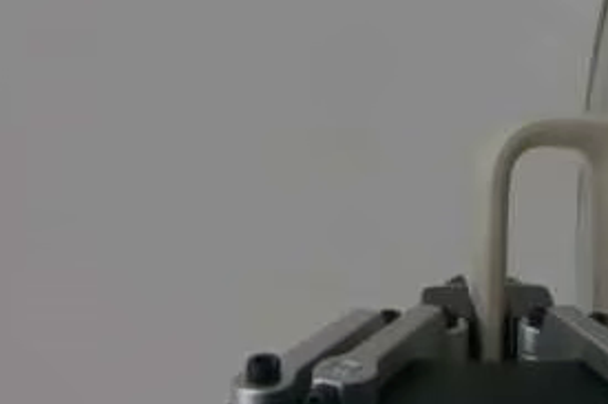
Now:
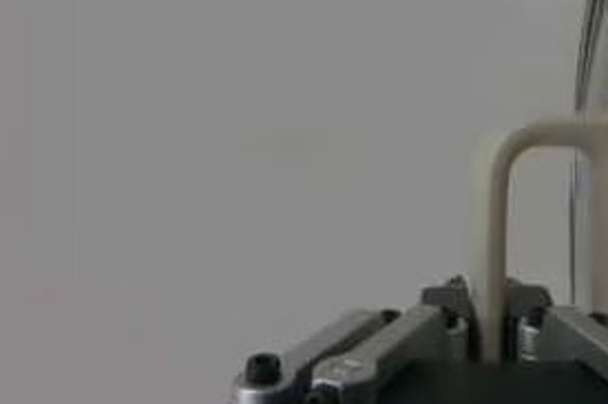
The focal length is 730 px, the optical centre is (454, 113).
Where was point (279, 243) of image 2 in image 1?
[332, 212]
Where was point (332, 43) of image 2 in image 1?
[388, 15]
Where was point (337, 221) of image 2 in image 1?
[389, 192]
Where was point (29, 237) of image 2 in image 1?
[88, 199]
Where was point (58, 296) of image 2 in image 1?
[114, 259]
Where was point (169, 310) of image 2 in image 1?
[222, 275]
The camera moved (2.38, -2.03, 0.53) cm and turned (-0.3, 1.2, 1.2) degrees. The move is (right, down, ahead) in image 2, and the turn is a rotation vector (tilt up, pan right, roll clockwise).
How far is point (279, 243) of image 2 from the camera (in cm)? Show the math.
Same point in image 1: (332, 212)
Lens distortion: small
Without the rotation = (332, 212) rotated by (0.3, -1.2, -1.2) degrees = (318, 211)
Disparity in x = 318 - 279 = 39 px
Pixels from centre = 318 - 454 = -136 px
Depth = (focal length * move right - pixels from centre * move ahead) / disparity = (730 * 2.38 - (-136) * 0.53) / 39 = (1737.4 - (-72.08)) / 39 = 1809.48 / 39 = 46.4 cm
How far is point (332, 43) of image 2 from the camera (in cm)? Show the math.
Same point in image 1: (388, 15)
Lens distortion: small
Without the rotation = (388, 15) rotated by (0.3, -1.2, -1.2) degrees = (370, 12)
Disparity in x = 370 - 332 = 38 px
Pixels from centre = 370 - 454 = -84 px
Depth = (focal length * move right - pixels from centre * move ahead) / disparity = (730 * 2.38 - (-84) * 0.53) / 38 = (1737.4 - (-44.52)) / 38 = 1781.92 / 38 = 46.9 cm
